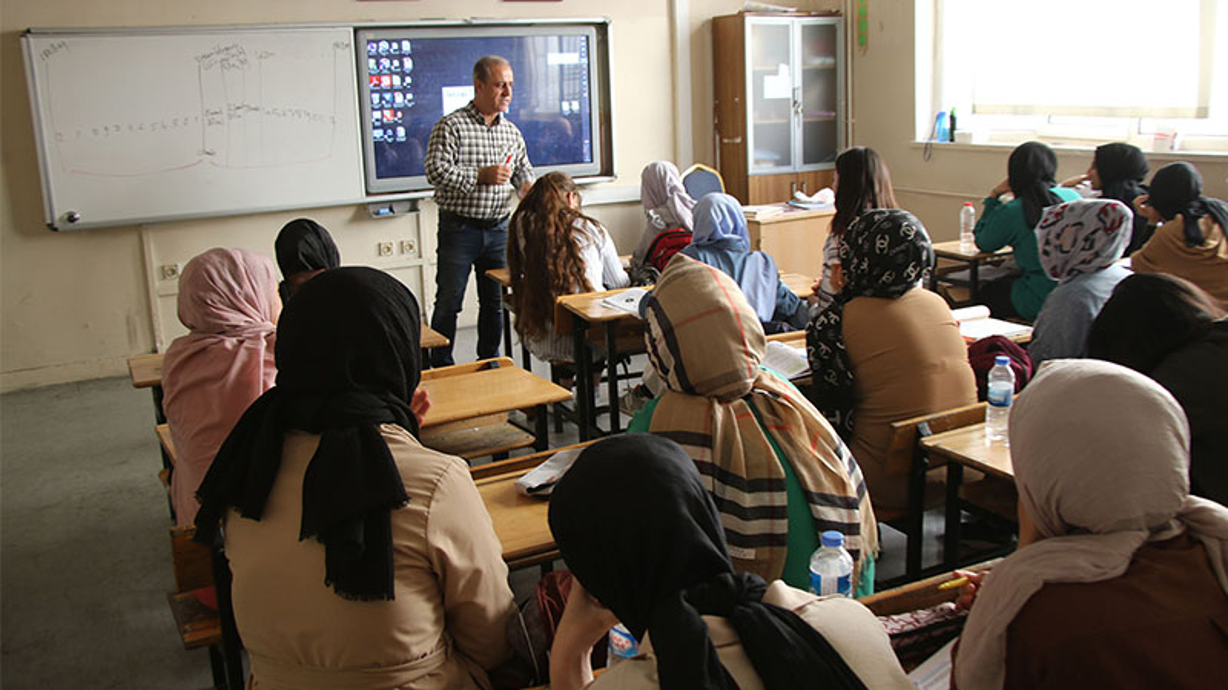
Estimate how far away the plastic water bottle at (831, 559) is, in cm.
196.3
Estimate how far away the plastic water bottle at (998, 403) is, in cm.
279.1
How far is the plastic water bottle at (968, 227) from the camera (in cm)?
621.5
